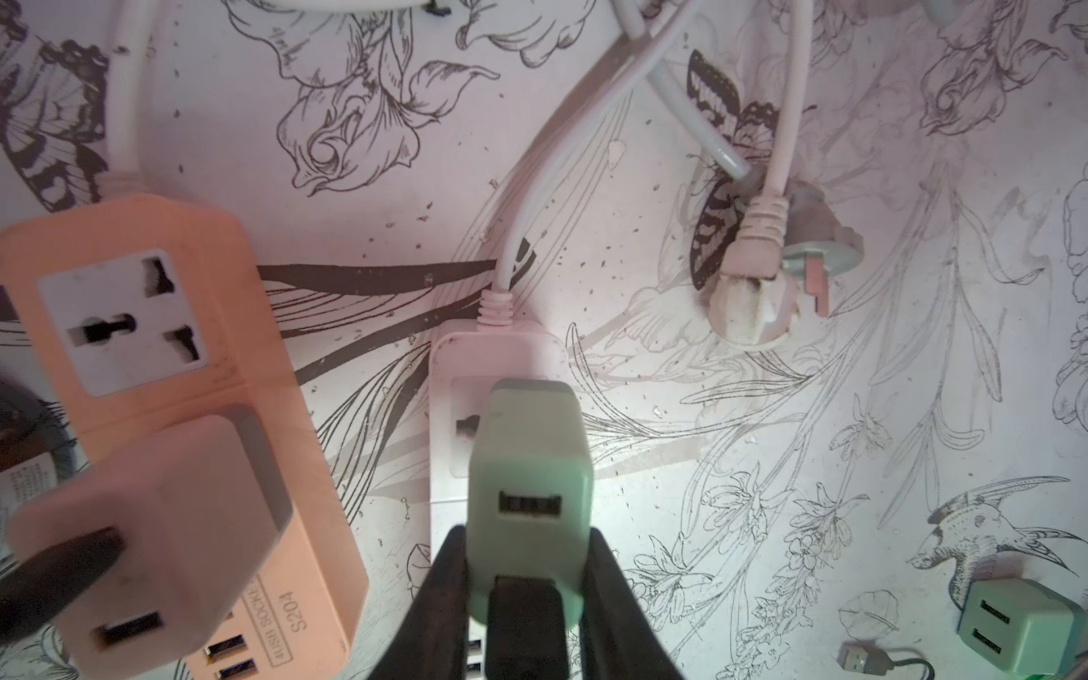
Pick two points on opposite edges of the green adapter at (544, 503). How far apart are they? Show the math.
Real span ≈ 2.4 cm
Endpoints: (469, 499), (590, 506)
Span in pixels = √((590 − 469)² + (506 − 499)²) = 121 px
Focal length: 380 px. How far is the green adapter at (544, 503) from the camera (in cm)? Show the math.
Distance = focal length × real span / span in pixels = 380 × 2.4 / 121 = 7.5 cm
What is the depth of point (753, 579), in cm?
20.5
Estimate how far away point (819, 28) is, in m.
0.168
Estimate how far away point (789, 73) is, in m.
0.144
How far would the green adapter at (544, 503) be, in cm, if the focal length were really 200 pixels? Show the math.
Distance = focal length × real span / span in pixels = 200 × 2.4 / 121 = 4.0 cm
